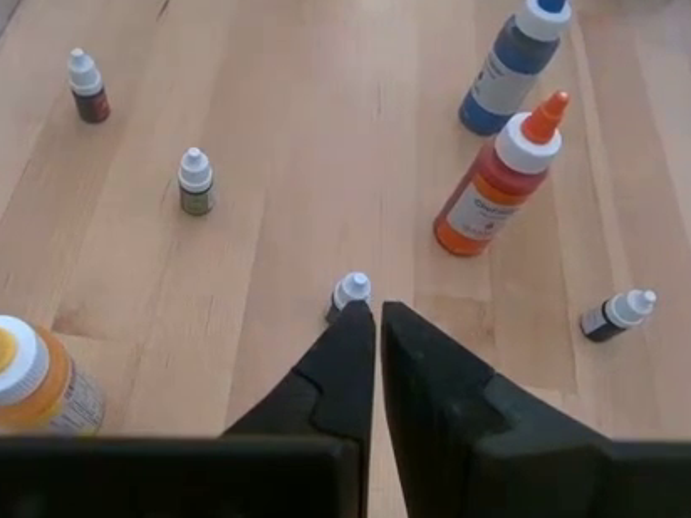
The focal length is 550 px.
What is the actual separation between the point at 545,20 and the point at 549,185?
0.361 feet

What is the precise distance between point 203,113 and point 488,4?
26.7cm

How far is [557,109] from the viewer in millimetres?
243

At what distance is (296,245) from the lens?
12.45 inches

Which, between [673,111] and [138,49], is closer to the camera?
[138,49]

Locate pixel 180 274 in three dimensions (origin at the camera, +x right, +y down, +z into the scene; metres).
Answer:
(-0.091, 0.008, 0.294)

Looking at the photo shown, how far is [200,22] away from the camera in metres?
0.386

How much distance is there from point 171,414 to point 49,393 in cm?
8.5

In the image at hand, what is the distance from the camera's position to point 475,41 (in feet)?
1.421

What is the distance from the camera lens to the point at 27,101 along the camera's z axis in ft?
1.073

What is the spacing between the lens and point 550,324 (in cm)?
32.5

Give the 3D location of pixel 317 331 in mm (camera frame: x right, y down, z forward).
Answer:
(-15, 39, 295)

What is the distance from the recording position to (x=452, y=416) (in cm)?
6.7

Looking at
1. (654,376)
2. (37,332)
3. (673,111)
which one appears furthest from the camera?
(673,111)

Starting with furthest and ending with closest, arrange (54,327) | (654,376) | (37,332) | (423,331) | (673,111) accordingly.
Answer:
(673,111)
(654,376)
(54,327)
(37,332)
(423,331)

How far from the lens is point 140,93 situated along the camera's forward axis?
0.347 m

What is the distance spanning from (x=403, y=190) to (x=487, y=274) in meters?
0.074

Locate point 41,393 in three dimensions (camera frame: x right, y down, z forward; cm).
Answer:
(-10.2, 4.5, 17.9)

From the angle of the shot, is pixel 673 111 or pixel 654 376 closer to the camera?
pixel 654 376

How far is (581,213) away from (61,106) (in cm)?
34.2

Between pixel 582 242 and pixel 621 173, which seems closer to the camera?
pixel 582 242

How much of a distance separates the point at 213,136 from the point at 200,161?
0.216ft

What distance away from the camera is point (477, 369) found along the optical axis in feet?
0.257
